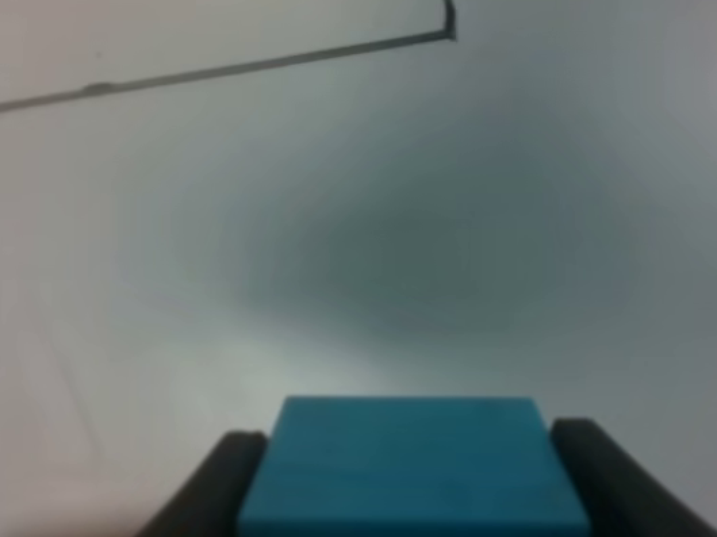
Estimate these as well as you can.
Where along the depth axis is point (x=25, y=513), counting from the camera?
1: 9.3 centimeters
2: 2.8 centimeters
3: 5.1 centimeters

1

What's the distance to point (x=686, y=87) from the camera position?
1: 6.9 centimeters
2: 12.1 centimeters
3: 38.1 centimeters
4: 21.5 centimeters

4

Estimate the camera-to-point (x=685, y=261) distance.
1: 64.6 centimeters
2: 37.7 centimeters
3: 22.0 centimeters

3

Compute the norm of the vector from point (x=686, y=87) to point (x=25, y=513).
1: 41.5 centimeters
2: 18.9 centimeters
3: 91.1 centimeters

2

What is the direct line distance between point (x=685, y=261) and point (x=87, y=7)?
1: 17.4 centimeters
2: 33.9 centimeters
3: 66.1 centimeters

1

